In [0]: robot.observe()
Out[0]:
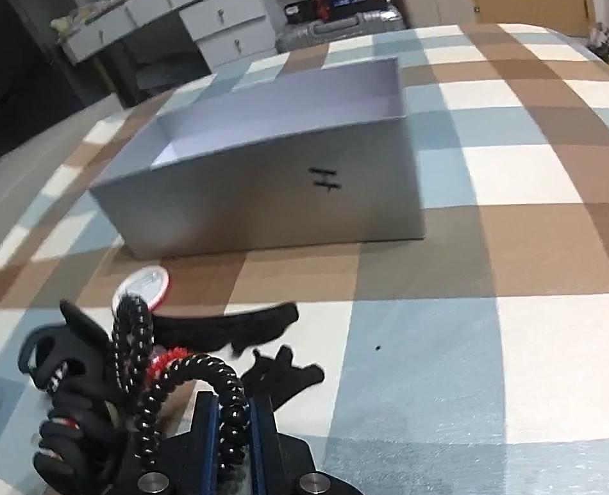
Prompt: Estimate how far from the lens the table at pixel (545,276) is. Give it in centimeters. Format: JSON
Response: {"answer_cm": 15.4}

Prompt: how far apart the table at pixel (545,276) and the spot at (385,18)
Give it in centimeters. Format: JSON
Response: {"answer_cm": 133.0}

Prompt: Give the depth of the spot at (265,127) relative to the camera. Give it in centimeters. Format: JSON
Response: {"answer_cm": 27.0}

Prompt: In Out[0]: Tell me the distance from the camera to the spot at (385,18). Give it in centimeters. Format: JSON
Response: {"answer_cm": 119.4}

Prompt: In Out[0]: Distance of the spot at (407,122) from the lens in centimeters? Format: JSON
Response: {"answer_cm": 15.4}

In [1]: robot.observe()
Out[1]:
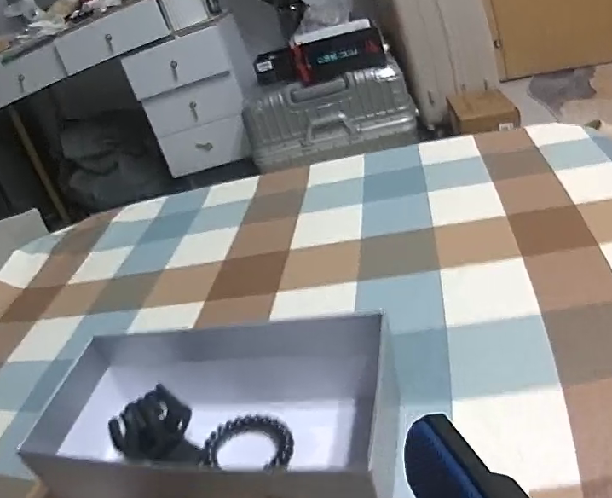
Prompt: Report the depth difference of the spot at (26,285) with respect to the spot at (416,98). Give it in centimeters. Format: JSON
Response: {"answer_cm": -105.0}

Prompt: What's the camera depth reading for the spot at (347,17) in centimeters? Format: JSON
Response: {"answer_cm": 157.6}

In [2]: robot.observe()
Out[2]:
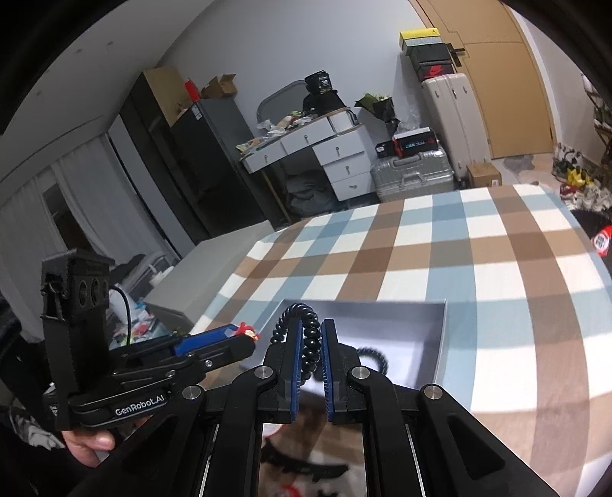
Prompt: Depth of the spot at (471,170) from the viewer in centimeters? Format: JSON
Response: {"answer_cm": 105.2}

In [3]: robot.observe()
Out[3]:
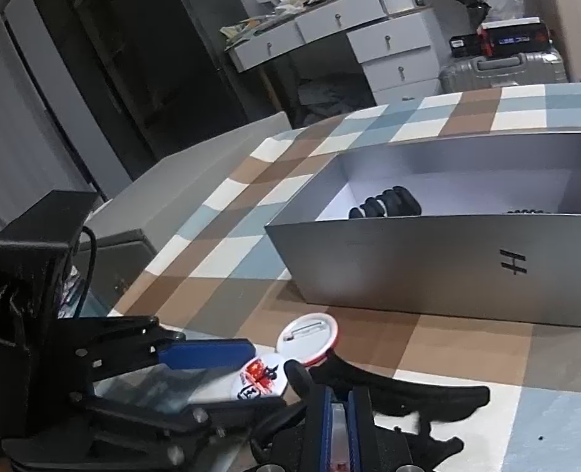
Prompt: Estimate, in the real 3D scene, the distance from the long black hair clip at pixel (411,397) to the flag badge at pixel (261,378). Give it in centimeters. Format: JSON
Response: {"answer_cm": 9.0}

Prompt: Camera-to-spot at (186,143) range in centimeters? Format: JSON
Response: {"answer_cm": 235.3}

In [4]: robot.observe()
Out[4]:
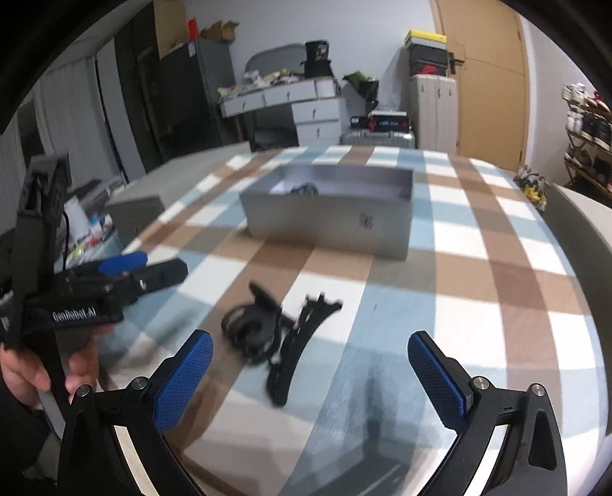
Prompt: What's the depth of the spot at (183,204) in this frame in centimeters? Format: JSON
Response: {"answer_cm": 43.0}

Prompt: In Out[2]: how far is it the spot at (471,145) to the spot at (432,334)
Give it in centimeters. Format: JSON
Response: {"answer_cm": 146.9}

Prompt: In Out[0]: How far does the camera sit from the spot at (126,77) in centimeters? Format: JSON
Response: {"answer_cm": 188.7}

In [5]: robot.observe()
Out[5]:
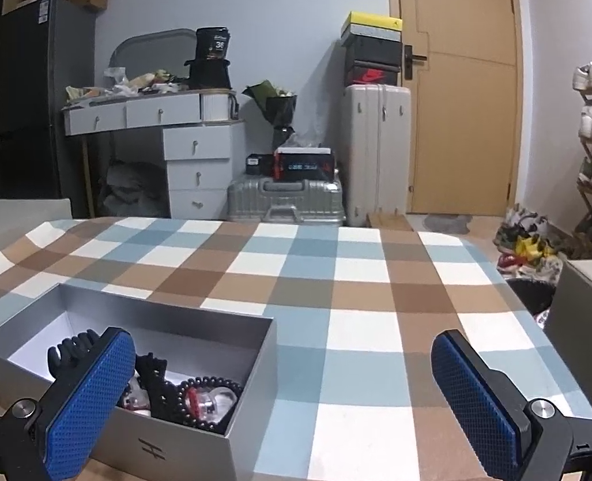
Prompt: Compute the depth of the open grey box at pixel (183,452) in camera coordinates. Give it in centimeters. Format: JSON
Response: {"answer_cm": 13.5}

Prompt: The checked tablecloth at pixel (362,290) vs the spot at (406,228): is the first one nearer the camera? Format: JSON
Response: {"answer": true}

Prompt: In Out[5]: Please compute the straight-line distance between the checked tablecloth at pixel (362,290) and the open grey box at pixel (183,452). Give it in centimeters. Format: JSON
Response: {"answer_cm": 27.4}

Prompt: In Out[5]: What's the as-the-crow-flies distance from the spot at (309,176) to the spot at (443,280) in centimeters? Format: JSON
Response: {"answer_cm": 106.7}

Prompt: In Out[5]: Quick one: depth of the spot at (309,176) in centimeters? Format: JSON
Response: {"answer_cm": 140.7}

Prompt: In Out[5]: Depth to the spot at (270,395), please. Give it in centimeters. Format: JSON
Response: {"answer_cm": 20.8}

